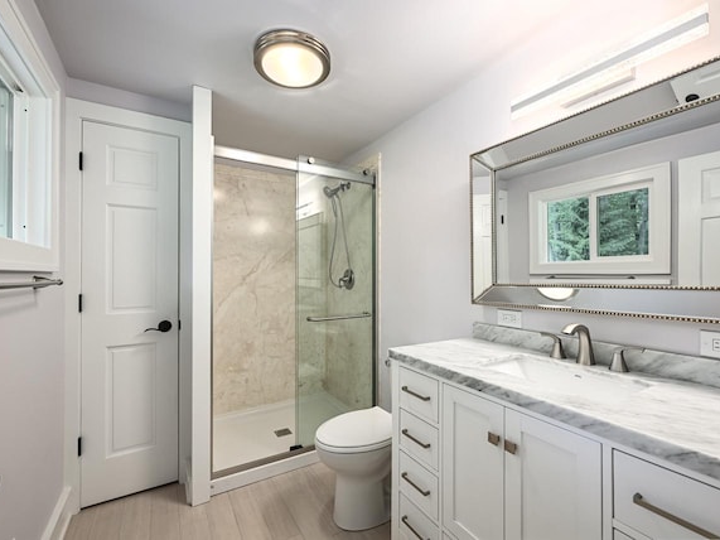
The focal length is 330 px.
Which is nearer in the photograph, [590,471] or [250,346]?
[590,471]

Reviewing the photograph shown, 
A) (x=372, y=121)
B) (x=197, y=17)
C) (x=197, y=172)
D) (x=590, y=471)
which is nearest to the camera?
(x=590, y=471)

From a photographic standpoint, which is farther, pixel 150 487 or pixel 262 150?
pixel 262 150

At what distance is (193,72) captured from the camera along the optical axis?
1.70m

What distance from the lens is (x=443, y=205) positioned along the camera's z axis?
1969 mm

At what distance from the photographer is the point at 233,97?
6.40ft

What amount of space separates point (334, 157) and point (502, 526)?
107 inches

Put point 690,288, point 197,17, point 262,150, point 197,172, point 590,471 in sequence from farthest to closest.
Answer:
point 262,150 → point 197,172 → point 197,17 → point 690,288 → point 590,471

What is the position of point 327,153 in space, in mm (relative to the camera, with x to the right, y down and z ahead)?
(-290, -1017, 2863)

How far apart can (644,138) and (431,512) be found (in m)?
1.57

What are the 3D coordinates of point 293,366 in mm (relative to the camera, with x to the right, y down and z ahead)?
(-651, 929, 3170)

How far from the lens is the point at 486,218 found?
67.4 inches

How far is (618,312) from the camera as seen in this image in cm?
124

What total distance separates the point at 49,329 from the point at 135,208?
2.54ft

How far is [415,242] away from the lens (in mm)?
2163

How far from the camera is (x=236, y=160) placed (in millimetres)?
2053

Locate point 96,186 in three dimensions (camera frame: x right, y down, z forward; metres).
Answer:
(-1.48, -0.47, 1.80)

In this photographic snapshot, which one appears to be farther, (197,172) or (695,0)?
(197,172)

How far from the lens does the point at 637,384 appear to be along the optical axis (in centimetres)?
109

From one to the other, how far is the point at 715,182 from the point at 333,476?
229 cm

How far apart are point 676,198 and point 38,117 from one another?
2607mm

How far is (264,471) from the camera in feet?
6.79

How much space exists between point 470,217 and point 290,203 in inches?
74.2
